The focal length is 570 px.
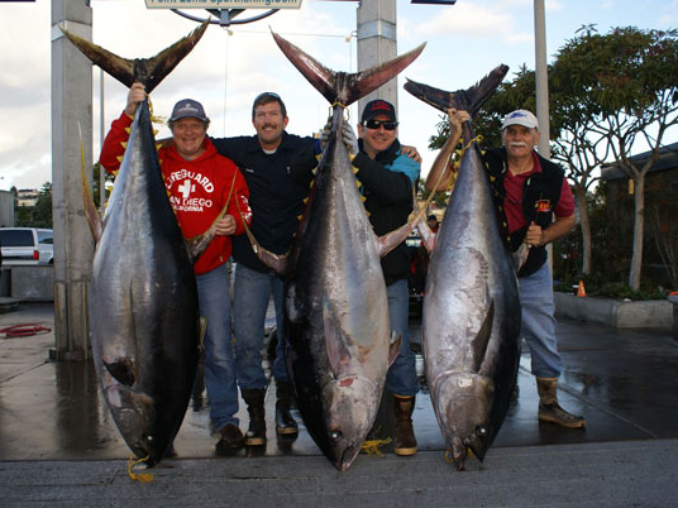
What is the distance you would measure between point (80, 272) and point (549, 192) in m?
4.15

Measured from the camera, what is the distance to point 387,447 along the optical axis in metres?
3.04

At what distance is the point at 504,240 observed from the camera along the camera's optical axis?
269 centimetres

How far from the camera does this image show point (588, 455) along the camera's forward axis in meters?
2.83

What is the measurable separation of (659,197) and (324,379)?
29.9 feet

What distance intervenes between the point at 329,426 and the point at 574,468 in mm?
1256

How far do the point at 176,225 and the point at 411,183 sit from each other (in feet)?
3.85

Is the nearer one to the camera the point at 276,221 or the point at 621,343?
the point at 276,221

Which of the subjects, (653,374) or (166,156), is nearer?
(166,156)

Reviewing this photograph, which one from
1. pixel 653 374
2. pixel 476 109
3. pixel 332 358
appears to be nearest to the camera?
pixel 332 358

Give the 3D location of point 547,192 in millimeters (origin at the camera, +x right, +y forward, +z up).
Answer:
(1178, 3219, 347)

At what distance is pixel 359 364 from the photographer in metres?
2.36

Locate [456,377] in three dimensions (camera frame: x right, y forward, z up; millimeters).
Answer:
(494, 2402, -521)

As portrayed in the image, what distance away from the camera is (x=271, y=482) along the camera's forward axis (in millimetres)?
2628

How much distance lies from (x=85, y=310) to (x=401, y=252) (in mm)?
3596

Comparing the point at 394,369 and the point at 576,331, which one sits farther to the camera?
the point at 576,331

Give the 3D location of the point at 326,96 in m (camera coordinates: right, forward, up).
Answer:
(-0.06, 2.81, 0.78)

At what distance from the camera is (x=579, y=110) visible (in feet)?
28.2

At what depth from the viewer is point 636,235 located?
27.4 ft

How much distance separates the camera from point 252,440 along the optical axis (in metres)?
3.04

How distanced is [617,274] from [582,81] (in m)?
4.24

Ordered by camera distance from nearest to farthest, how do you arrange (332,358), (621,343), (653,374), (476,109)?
(332,358) → (476,109) → (653,374) → (621,343)

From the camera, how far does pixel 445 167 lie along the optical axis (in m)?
2.97
